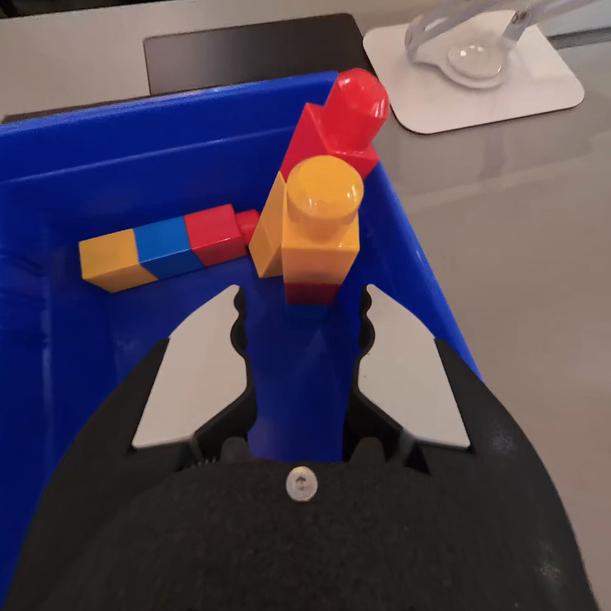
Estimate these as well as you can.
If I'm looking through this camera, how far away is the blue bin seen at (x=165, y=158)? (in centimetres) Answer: 16.4 cm.
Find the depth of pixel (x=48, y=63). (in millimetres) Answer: 284 mm.
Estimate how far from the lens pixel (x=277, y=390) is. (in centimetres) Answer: 19.5 cm.
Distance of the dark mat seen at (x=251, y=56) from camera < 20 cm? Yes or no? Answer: No.
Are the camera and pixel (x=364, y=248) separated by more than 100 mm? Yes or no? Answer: Yes.
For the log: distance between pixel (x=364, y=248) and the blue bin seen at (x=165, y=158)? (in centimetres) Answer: 13.9 cm.
